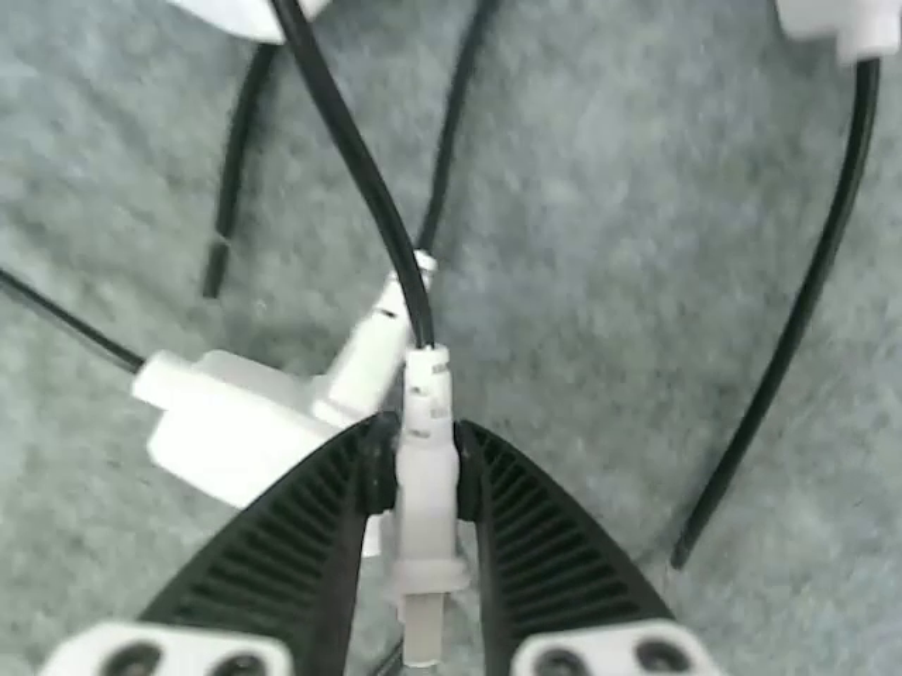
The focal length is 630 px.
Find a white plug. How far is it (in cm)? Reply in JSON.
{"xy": [430, 569], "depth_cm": 11.6}
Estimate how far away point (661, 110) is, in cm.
13.1
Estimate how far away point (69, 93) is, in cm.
11.7
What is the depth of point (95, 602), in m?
0.141
